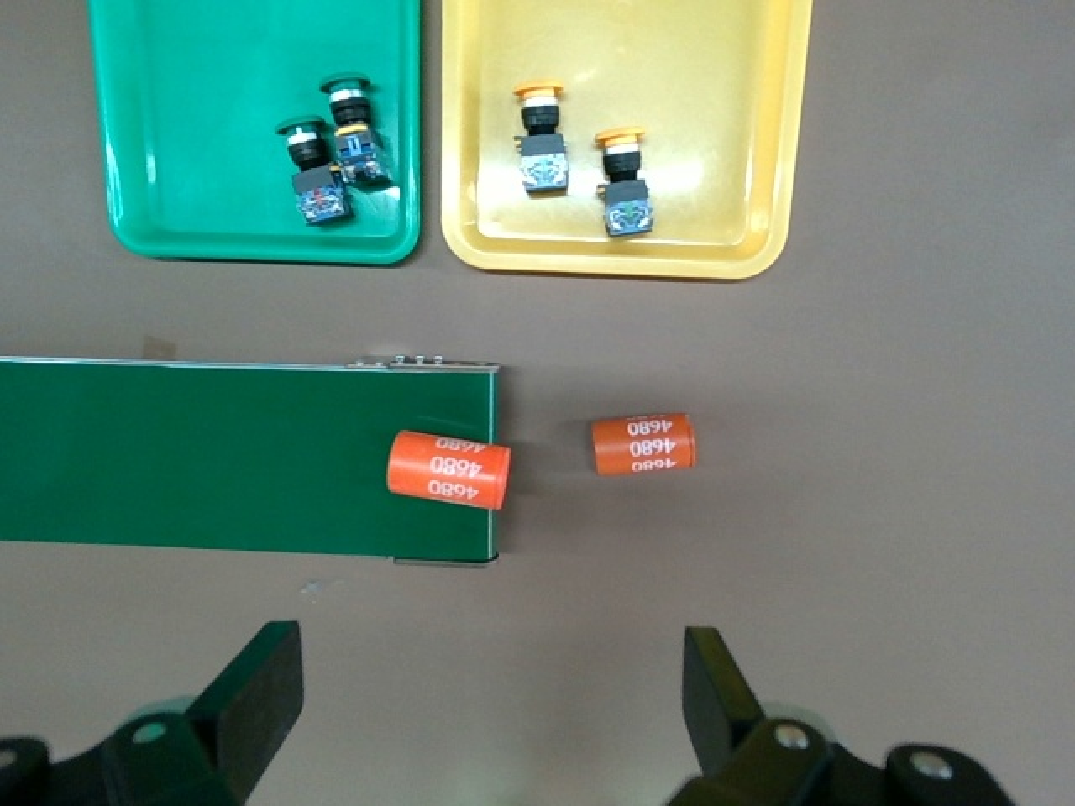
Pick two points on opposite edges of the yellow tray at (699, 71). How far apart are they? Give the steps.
Real size ≈ 26.5 cm
Edges: (444, 140), (797, 140)
Size in pixels = 797 - 444 = 353 px
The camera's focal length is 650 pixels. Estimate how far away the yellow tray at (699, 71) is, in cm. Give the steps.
Distance from the camera = focal length · real size / size in pixels = 650 · 26.5 / 353 = 48.8 cm
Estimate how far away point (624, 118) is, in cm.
50.7
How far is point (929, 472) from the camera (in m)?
0.549
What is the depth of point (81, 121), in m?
0.529
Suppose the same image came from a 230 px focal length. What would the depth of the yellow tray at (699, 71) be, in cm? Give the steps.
Distance from the camera = focal length · real size / size in pixels = 230 · 26.5 / 353 = 17.3 cm
